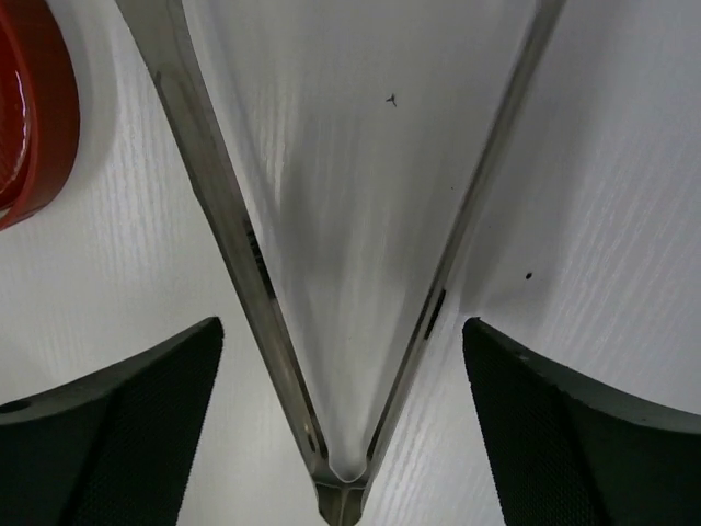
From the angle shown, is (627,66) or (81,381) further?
(627,66)

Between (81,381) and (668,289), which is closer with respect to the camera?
(81,381)

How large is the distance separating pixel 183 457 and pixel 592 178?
0.143 metres

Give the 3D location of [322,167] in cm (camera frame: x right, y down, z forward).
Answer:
(-0.9, -3.2, 14.0)

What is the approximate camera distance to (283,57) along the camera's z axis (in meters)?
0.128

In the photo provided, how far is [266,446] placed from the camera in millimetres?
203

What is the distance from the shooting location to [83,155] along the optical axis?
0.152 m

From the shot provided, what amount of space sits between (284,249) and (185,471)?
0.077 m

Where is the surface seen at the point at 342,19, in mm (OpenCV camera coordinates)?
(-2, -70, 121)

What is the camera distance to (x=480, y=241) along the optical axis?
142 millimetres

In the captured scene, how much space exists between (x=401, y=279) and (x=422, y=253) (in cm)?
1.3

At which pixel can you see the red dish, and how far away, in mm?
[27,110], 130 mm

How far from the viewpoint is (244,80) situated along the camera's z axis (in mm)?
132

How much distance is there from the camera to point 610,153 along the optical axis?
0.126m

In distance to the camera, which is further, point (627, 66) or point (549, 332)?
point (549, 332)

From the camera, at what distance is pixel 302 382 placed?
182 millimetres

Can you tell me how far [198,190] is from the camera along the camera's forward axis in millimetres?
150

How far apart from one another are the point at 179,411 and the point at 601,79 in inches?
5.72
